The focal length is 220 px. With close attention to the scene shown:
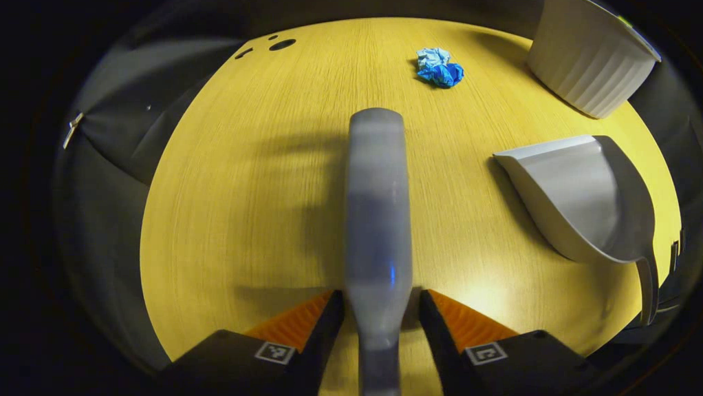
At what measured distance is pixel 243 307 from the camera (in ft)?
0.469

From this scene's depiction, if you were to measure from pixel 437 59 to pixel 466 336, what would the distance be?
30.2cm

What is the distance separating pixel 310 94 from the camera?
0.223 meters

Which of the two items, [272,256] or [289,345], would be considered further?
[272,256]

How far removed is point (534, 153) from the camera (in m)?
0.147

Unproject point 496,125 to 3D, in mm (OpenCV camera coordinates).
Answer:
(143, -85, 176)

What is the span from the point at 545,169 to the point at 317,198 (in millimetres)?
207

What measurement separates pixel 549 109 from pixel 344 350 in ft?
1.195

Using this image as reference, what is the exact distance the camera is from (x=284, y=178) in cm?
18.2

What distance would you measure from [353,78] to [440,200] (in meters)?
0.190

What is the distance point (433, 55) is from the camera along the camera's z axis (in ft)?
0.679

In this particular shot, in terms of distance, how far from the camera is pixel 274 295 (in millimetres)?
144

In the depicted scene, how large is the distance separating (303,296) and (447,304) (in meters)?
0.097

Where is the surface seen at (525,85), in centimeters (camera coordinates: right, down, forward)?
(23.3, -18.1, 19.5)

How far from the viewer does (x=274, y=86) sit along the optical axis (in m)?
0.242

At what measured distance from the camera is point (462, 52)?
0.233 metres

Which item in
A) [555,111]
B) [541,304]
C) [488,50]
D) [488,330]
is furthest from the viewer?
[488,50]

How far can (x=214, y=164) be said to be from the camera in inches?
8.00

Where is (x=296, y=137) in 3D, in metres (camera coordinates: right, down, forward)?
(-0.053, -0.065, 0.198)

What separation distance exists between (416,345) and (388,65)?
328 mm

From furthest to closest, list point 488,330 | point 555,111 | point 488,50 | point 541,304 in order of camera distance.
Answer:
point 488,50 > point 555,111 > point 541,304 > point 488,330

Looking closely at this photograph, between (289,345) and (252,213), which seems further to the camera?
(252,213)

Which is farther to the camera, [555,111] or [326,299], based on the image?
[555,111]
